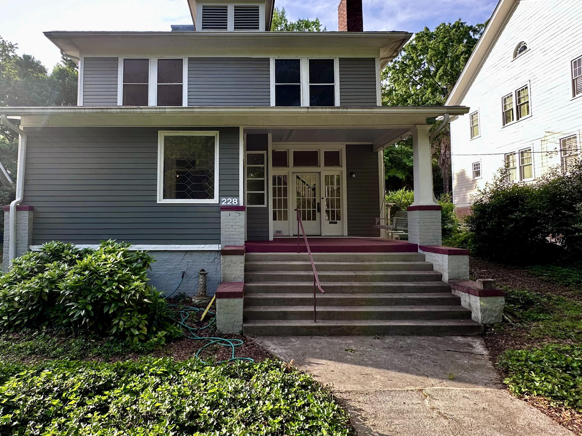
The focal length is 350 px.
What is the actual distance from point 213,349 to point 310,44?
24.8 ft

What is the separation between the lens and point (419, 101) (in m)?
24.9

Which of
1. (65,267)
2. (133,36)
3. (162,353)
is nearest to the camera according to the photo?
(162,353)

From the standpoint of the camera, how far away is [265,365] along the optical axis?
12.7 ft

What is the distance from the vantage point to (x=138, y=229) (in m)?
7.07

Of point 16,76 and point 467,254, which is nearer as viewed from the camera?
point 467,254

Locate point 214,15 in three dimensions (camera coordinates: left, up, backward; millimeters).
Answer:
(2250, 5832, -9469)

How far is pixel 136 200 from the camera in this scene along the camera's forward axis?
7.10 m

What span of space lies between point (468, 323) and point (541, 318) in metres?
1.32

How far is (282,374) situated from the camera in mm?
3651

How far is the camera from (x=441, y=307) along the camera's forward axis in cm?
601

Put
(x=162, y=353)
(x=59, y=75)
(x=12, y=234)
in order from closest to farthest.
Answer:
(x=162, y=353) → (x=12, y=234) → (x=59, y=75)

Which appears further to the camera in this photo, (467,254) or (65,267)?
(467,254)

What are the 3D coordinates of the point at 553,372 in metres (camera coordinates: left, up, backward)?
(-2.72, -1.61, -4.13)

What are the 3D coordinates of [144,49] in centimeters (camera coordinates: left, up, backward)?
(376, 428, -820)

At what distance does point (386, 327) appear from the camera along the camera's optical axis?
5540mm

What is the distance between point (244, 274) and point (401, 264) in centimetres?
299

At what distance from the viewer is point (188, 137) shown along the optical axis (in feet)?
23.9

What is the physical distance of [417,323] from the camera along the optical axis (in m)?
5.65

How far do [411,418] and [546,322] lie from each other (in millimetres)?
3783

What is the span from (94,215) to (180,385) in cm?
526

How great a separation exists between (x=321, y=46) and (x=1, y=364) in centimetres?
888

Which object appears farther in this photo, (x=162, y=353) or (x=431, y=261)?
(x=431, y=261)
